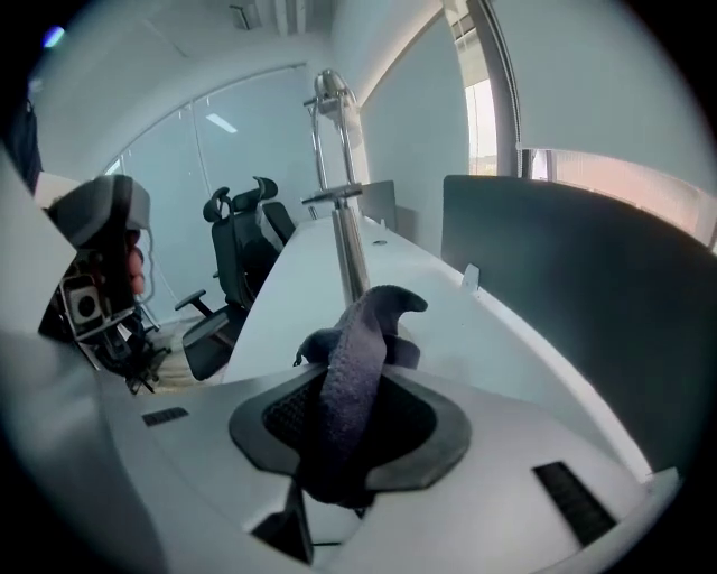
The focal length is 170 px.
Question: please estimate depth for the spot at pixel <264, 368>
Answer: about 27.7 centimeters

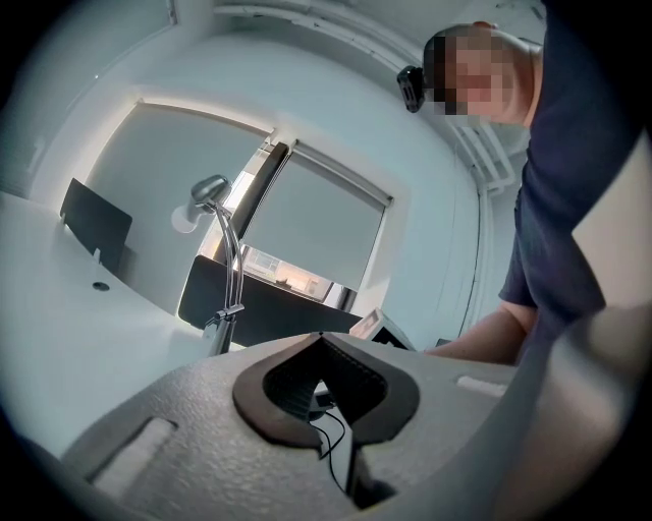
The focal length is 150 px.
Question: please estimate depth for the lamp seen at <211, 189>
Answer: about 19.2 centimeters

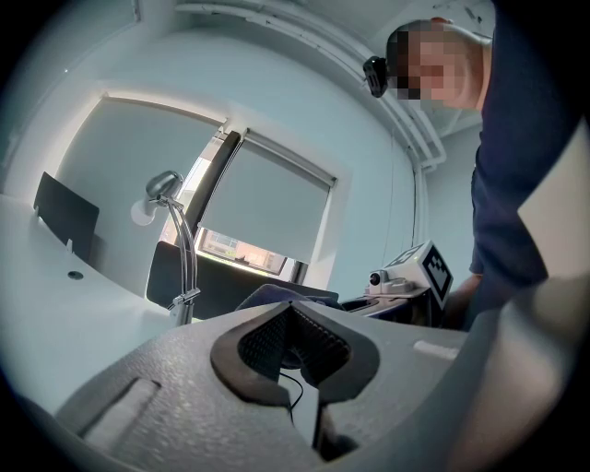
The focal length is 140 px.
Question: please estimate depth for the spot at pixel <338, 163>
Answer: about 88.7 centimeters

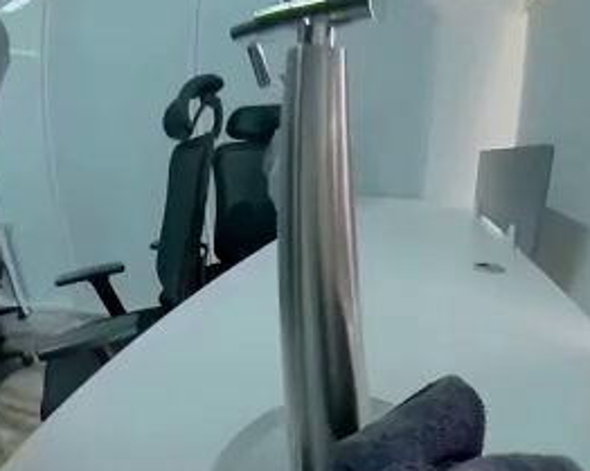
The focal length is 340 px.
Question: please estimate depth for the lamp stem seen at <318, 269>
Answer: about 13.2 centimeters

